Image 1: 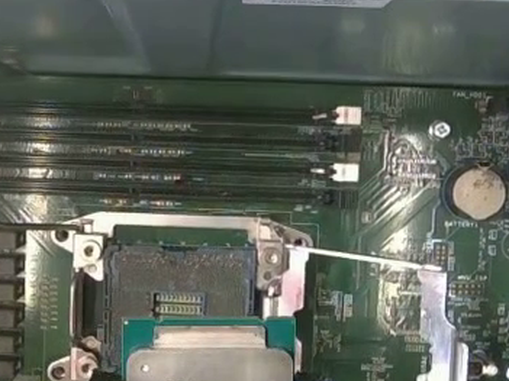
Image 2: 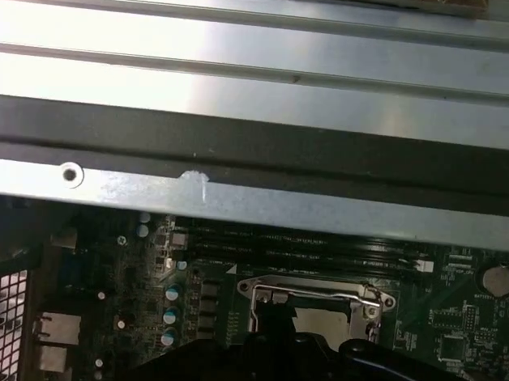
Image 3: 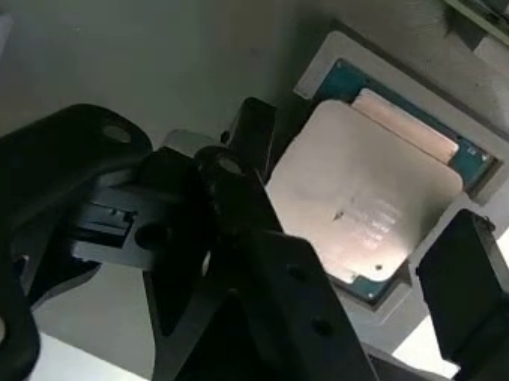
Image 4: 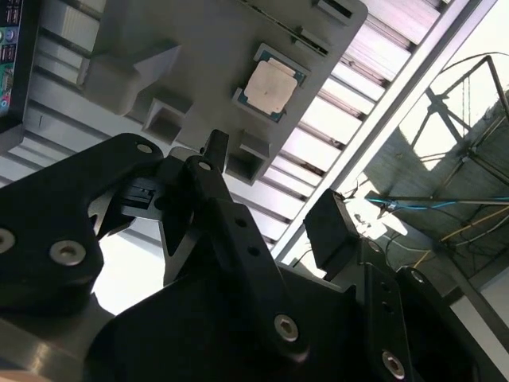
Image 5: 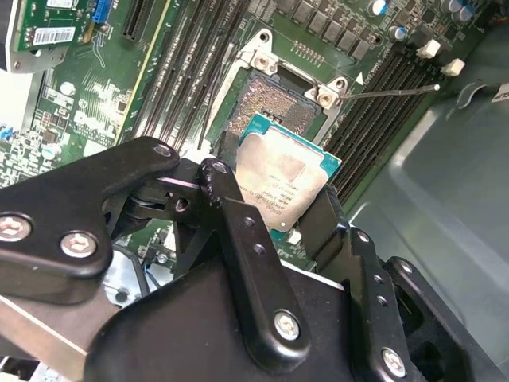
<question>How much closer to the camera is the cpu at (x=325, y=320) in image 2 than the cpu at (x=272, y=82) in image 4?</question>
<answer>108 millimetres</answer>
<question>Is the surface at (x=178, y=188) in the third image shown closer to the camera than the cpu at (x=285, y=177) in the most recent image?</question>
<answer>yes</answer>
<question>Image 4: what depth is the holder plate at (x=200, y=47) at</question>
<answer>308 millimetres</answer>
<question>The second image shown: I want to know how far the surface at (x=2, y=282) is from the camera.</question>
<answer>159 millimetres</answer>
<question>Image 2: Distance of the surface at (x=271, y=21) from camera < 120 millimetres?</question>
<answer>no</answer>
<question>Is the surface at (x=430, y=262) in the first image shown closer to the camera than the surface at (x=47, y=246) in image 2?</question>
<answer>no</answer>
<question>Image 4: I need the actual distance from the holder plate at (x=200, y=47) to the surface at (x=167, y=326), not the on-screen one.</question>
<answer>299 millimetres</answer>
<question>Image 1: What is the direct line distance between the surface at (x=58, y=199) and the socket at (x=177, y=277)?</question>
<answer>57 millimetres</answer>
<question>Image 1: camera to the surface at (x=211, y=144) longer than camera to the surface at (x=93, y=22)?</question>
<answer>yes</answer>
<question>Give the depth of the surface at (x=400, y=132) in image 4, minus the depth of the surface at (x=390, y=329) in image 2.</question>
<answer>1005 millimetres</answer>
